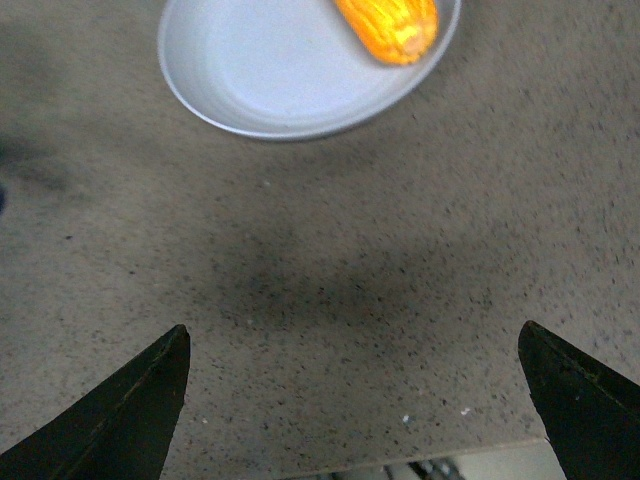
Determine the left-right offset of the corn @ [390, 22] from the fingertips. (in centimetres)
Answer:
right: 3.5
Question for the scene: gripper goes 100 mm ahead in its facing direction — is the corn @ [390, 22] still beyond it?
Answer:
Yes.
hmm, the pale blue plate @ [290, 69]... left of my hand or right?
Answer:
left
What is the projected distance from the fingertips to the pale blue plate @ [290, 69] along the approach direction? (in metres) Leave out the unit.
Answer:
0.250
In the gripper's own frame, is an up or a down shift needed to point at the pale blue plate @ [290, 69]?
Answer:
up
